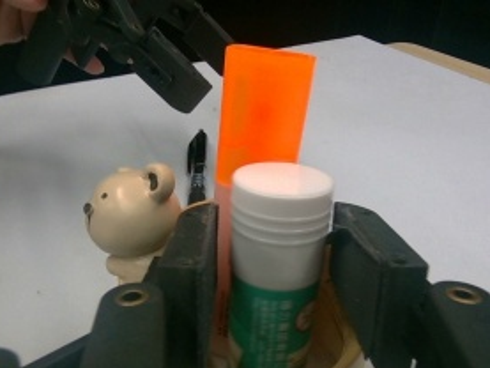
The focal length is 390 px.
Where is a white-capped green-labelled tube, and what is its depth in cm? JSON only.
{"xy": [282, 191], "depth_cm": 7.9}
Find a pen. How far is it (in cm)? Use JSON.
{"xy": [197, 147], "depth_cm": 30.8}
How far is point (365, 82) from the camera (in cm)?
42.5
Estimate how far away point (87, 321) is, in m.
0.191
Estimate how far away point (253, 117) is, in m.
0.104
